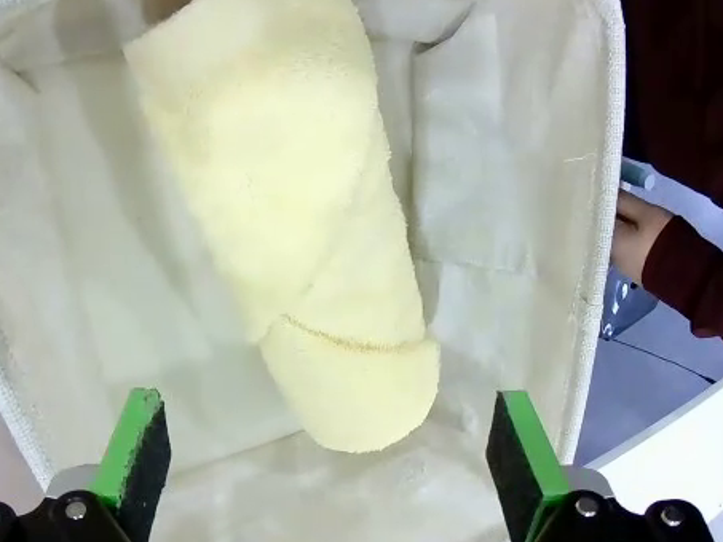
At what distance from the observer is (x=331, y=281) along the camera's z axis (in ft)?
0.676

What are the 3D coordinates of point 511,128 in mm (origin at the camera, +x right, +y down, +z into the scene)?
(70, -66, 259)

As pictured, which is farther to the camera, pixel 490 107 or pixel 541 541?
pixel 490 107

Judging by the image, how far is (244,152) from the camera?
17.3 centimetres

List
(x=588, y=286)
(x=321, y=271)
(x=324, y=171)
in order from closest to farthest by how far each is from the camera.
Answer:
1. (x=324, y=171)
2. (x=321, y=271)
3. (x=588, y=286)

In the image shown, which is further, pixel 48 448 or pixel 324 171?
pixel 324 171

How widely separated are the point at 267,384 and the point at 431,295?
0.106 m

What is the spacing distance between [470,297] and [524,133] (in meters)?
0.097

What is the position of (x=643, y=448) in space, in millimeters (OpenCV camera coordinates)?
(344, 216, 625)

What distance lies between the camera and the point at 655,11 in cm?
33.7

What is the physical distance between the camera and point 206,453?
0.320 m

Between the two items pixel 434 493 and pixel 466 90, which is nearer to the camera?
pixel 466 90

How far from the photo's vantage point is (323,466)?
32.4cm

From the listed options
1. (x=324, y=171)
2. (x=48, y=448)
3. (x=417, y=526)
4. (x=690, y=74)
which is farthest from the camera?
(x=690, y=74)

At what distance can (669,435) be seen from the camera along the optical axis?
0.654m

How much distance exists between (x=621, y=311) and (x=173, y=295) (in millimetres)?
1275

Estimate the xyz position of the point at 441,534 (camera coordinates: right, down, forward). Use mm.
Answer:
(43, 139, 282)

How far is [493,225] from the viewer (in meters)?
0.285

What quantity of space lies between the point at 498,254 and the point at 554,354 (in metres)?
0.058

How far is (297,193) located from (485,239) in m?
0.137

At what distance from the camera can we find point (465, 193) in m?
0.289

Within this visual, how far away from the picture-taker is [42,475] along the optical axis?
0.143 meters

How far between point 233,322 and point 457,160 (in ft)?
0.459
